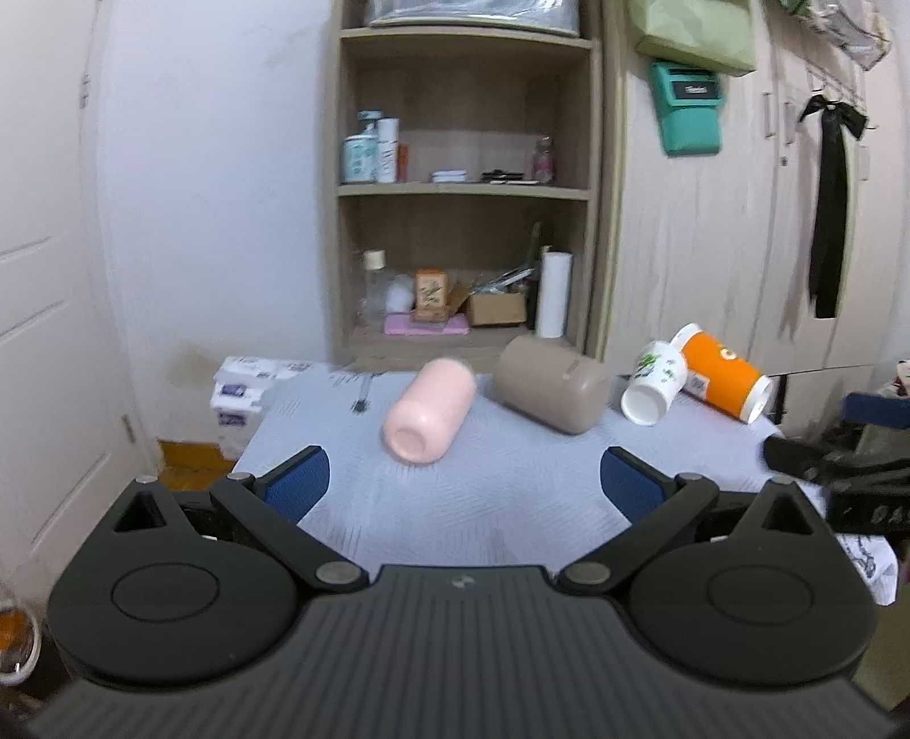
Drag the white leaf-print cup at pixel x=652, y=382 horizontally toward the nearest side edge of the frame. Which of its sides is at the front, left or right?
A: right B: left
A

Pushed sideways the short way to the frame's border, which border does the white leaf-print cup at pixel x=652, y=382 hit, left or right?
A: left B: right
B

